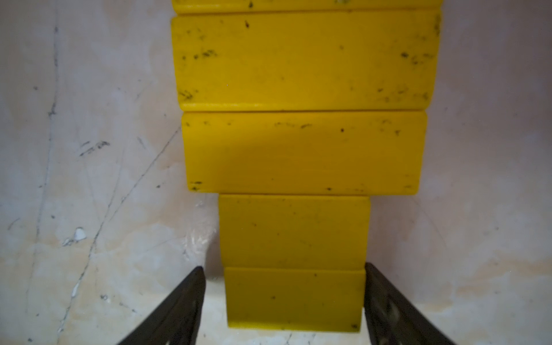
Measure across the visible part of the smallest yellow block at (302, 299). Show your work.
Real span ≈ 5.9 cm
Edge pixels: (226, 300), (363, 299)
Span in pixels = √((363 - 226)² + (300 - 299)²) = 137 px
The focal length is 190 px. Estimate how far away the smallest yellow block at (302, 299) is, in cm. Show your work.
Depth = focal length × real span / span in pixels = 190 × 5.9 / 137 = 8.2 cm
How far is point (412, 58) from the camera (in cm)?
6.5
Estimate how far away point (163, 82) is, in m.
0.087
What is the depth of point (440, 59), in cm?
8.2
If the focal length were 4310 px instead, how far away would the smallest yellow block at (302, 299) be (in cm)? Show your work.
Depth = focal length × real span / span in pixels = 4310 × 5.9 / 137 = 185.6 cm
